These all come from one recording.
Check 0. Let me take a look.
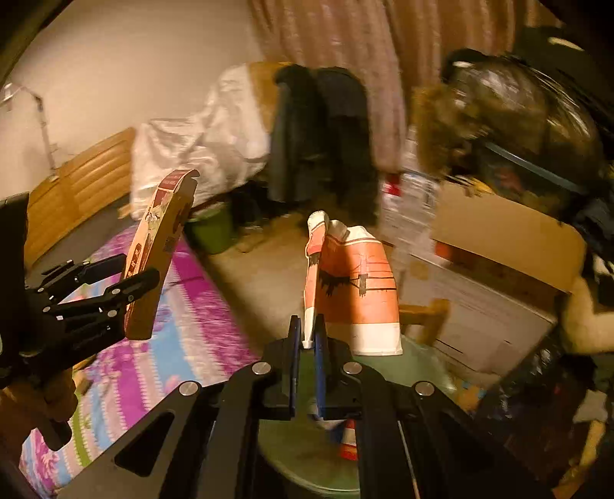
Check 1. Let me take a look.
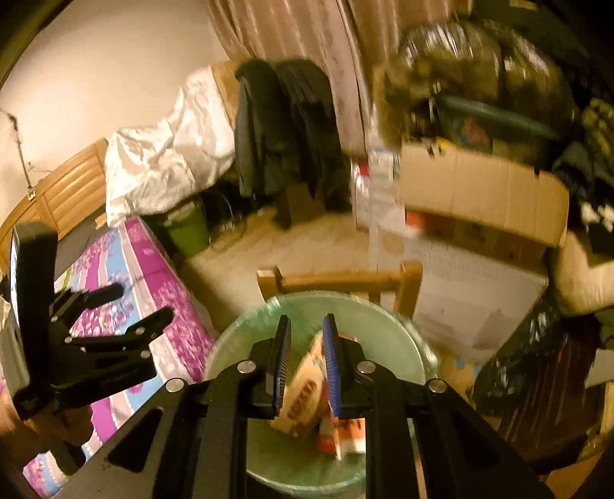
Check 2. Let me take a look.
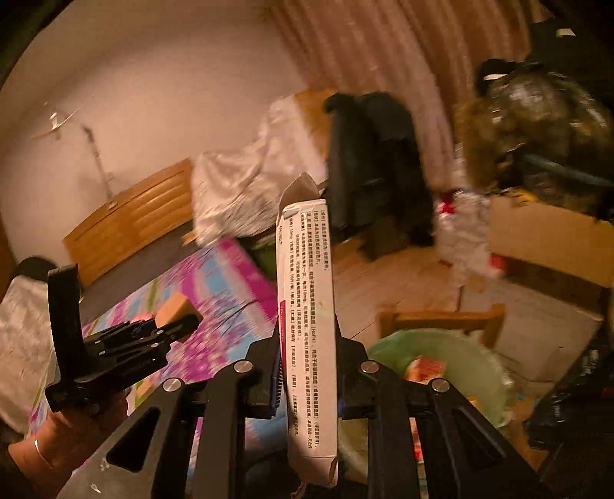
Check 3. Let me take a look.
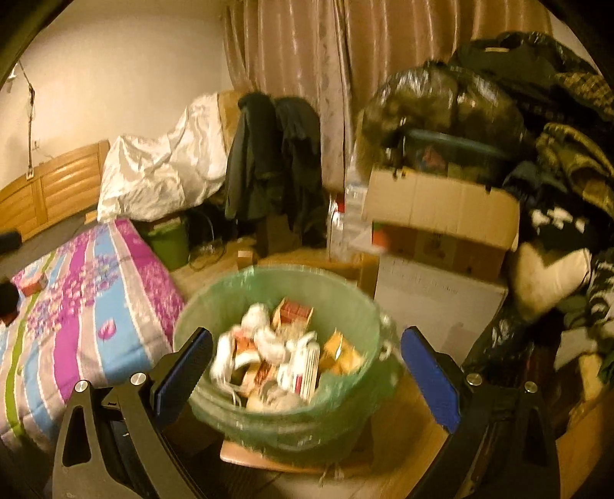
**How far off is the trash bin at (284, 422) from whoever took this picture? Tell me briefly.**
About 17 cm.

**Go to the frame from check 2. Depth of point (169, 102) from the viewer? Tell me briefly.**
145 cm, roughly.

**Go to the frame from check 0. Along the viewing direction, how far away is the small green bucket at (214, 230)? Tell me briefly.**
Roughly 137 cm.

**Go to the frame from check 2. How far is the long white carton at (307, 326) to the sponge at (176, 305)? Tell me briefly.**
Around 19 cm, point to point.

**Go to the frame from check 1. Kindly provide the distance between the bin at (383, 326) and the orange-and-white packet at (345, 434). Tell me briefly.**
Roughly 14 cm.

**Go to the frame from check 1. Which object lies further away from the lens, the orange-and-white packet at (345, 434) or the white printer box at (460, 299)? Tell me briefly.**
Farther: the white printer box

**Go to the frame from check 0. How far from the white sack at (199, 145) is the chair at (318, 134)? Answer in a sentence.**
That's roughly 79 cm.

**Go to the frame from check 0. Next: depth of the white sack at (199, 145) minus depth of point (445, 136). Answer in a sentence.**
The white sack at (199, 145) is farther by 88 cm.

